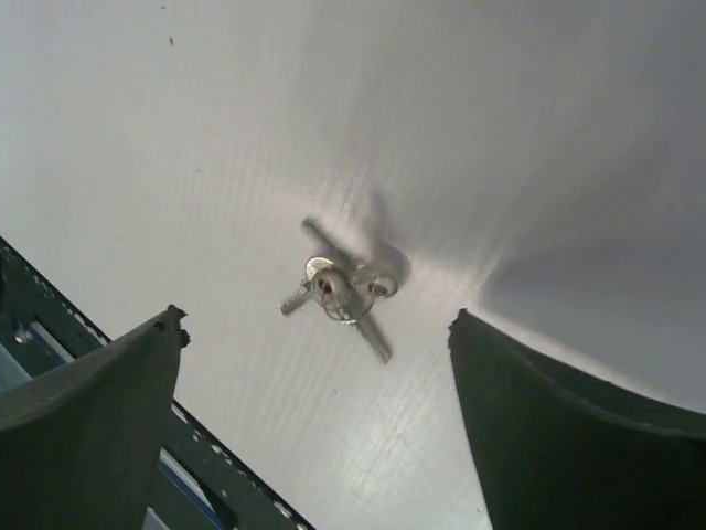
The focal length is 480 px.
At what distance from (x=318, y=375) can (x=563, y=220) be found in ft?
0.398

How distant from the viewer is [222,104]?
0.191 m

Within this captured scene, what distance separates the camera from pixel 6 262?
356mm

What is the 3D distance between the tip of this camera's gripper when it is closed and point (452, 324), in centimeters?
4.4

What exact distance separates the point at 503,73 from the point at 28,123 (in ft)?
0.921

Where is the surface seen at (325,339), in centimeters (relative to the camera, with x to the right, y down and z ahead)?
(-1.2, 3.2, 20.2)

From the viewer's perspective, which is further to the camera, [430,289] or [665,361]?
[430,289]

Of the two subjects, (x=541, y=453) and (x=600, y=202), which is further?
(x=600, y=202)

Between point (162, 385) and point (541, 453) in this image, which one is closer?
point (541, 453)

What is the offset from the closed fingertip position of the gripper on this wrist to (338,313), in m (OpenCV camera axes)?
(0.005, 0.002, 0.042)

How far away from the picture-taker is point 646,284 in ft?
0.437

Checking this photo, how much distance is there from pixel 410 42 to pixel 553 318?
3.72 inches

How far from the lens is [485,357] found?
0.119 metres

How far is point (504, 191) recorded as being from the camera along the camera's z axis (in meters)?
0.145

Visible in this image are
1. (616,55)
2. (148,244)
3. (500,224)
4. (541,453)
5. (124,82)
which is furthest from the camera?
(148,244)

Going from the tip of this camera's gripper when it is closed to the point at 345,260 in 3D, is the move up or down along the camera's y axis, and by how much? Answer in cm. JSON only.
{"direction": "up", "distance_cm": 1.9}

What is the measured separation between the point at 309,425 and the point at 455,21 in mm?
177

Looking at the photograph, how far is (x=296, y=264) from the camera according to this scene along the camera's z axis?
0.197m

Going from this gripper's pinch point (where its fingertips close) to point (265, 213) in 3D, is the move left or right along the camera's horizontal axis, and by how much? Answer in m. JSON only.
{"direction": "left", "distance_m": 0.025}

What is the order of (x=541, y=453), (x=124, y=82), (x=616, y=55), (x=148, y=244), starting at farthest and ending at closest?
(x=148, y=244) > (x=124, y=82) > (x=616, y=55) > (x=541, y=453)

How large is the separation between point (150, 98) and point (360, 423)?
0.174m

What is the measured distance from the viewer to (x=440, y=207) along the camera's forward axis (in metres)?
0.157

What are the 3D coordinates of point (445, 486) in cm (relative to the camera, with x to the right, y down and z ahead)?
(3.7, 8.9, 19.2)

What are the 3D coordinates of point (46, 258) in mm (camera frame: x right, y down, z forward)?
(-215, -4, 318)

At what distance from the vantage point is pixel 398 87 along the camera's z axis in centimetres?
15.1

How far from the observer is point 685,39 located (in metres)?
0.113

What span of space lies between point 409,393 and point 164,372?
0.097m
